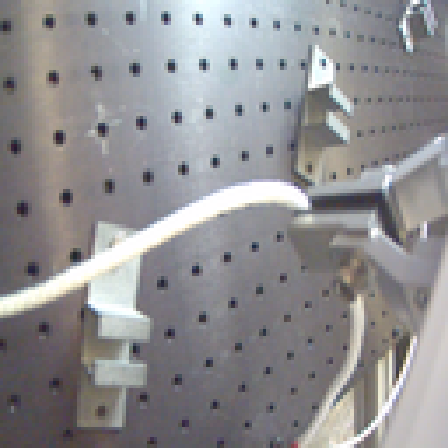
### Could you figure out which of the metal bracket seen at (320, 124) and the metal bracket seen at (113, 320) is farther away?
The metal bracket seen at (320, 124)

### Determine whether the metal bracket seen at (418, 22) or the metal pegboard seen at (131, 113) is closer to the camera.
The metal pegboard

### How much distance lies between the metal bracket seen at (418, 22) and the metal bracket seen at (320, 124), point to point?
Around 10.4 in

